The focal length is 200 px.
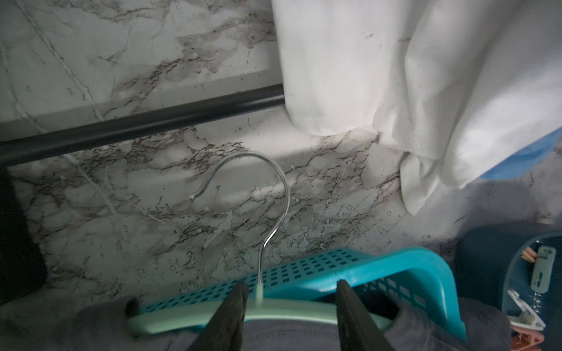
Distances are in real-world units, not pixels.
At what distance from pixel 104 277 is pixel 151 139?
0.466 ft

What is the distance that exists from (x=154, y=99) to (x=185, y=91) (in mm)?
30

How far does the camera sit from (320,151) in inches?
8.74

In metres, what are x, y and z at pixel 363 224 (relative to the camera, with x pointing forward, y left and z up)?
(0.238, -0.093, -0.052)

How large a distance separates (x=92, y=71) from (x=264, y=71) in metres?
0.163

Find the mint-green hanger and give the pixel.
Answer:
(176, 317)

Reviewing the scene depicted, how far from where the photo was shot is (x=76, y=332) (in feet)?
0.314

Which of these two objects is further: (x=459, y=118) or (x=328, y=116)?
(x=328, y=116)

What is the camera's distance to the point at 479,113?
119 millimetres

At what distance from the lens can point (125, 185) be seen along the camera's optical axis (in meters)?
0.197

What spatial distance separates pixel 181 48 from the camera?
0.636 feet

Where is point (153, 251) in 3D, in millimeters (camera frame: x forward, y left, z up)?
(207, 141, -72)

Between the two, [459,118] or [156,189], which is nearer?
[459,118]

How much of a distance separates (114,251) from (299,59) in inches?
9.83

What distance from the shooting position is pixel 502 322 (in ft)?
0.603

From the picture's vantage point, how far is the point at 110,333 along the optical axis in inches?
3.81

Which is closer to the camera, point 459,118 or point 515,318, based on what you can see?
point 459,118

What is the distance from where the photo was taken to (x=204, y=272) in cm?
21.6
